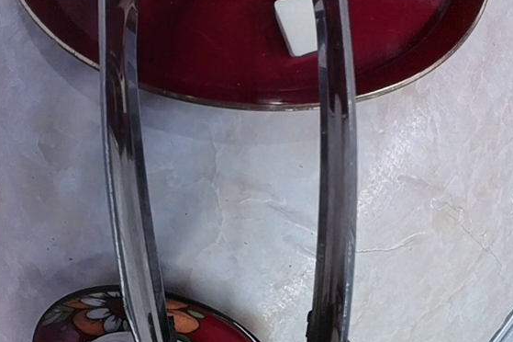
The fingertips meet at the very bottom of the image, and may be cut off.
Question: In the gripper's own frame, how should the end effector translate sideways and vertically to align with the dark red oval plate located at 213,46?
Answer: left by 0.5 in and up by 2.9 in

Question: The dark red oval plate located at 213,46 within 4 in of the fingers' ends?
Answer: no

